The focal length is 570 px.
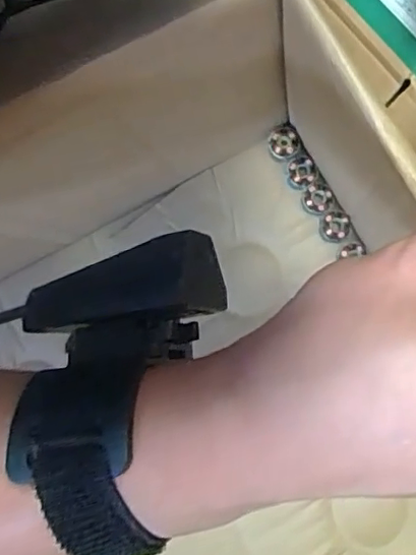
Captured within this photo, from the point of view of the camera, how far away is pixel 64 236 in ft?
1.826

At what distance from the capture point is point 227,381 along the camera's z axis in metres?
0.176

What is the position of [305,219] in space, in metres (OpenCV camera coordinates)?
(0.095, -0.058, 0.540)

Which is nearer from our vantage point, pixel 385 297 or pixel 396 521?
pixel 385 297

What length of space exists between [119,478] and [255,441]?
0.038 m

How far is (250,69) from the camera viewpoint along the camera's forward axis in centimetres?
50.4

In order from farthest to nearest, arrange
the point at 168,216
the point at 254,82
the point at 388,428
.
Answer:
1. the point at 168,216
2. the point at 254,82
3. the point at 388,428

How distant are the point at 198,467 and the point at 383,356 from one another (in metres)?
0.061

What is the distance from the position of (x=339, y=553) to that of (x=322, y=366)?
16.99 inches

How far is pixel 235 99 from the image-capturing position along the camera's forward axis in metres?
0.504

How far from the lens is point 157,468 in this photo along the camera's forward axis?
0.573 feet

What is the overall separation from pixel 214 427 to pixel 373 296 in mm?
59

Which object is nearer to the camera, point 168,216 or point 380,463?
point 380,463

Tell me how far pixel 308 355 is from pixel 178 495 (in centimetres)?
5.3

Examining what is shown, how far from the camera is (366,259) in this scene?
0.184m

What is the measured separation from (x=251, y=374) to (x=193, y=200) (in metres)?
0.399

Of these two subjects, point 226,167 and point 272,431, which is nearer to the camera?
point 272,431

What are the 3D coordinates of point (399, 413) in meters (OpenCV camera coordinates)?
(0.053, 0.036, 0.159)

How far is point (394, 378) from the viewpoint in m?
0.159

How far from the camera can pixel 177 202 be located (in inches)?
22.14

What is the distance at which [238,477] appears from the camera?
0.177 m

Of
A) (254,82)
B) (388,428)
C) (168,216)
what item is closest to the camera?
(388,428)

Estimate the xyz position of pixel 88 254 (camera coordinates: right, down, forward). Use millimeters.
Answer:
(-111, -27, 580)
